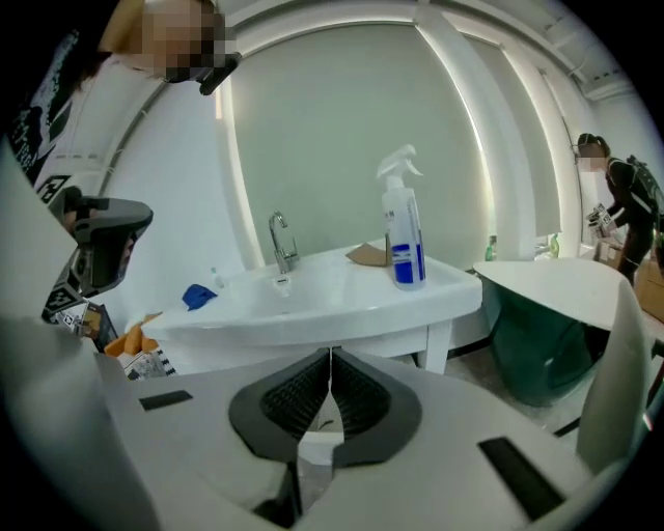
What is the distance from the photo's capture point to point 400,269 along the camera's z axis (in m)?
0.276

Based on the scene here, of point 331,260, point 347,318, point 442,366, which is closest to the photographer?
point 347,318

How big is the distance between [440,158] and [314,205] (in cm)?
77.5

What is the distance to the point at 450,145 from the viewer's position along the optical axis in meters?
0.628

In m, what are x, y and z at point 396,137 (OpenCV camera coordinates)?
(0.346, -0.730, 0.657)

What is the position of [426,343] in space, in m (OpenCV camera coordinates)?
(0.176, 0.136, 0.252)

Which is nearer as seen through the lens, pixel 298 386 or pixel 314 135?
pixel 298 386

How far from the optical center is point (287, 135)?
701 mm

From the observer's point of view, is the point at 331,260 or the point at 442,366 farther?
the point at 331,260

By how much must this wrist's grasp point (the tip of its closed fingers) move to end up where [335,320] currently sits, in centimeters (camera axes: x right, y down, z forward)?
(1.1, 1.9, 11.4)

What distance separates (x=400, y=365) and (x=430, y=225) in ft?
3.034

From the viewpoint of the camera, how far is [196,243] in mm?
748

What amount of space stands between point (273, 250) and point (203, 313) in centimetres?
53.1

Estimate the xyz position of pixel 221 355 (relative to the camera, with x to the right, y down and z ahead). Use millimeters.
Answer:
(-301, 226, 336)

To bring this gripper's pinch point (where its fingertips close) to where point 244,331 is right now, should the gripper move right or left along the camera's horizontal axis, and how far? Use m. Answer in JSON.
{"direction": "left", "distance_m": 0.153}

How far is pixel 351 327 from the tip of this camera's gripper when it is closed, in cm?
12.2

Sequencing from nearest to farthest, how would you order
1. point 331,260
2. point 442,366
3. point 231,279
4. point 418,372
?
point 418,372, point 442,366, point 331,260, point 231,279

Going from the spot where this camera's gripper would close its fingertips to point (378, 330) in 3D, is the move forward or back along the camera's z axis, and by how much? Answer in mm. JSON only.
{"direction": "forward", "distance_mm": 112}

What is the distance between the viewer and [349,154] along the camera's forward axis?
27.99 inches

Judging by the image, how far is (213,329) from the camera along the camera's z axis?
10.31 inches

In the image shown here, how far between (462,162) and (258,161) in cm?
120.7

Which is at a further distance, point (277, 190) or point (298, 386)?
point (277, 190)

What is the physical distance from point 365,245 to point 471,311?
483mm

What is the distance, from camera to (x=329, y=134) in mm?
685

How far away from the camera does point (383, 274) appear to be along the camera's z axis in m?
0.407

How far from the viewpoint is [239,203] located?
77.9cm

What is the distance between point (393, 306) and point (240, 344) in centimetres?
28.8
